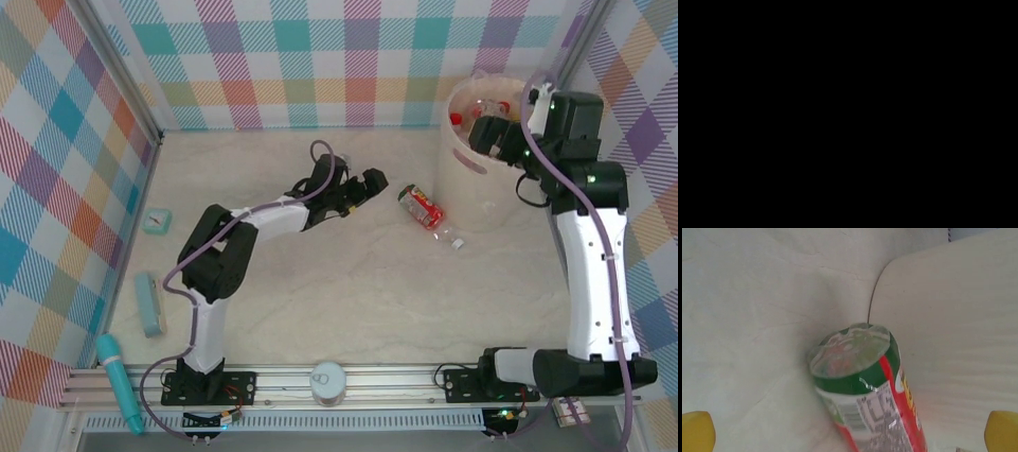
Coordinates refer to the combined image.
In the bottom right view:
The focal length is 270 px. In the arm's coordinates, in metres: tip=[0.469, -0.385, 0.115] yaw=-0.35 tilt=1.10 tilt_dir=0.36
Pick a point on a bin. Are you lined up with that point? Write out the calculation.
Bin: pixel (975, 316)
Spot straight below the gripper: (712, 408)
Gap right in the picture ≈ 0.141 m
Gap up in the picture ≈ 0.058 m
Picture right, in the arm's axes = (cos(yaw), sin(yaw)) = (cos(-0.35), sin(-0.35)) = (0.939, -0.343)
Picture up, in the arm's axes = (-sin(yaw), cos(yaw)) = (0.343, 0.939)
Move = gap right * picture right + gap up * picture up = 0.141 * (0.939, -0.343) + 0.058 * (0.343, 0.939) = (0.152, 0.006) m
Goal = tip + move = (0.469, -0.385) + (0.152, 0.006) = (0.621, -0.379) m
Length of the move = sqrt(0.152^2 + 0.006^2) = 0.152 m
Lined up (within 0.02 m)? 0.152 >= 0.02, so no
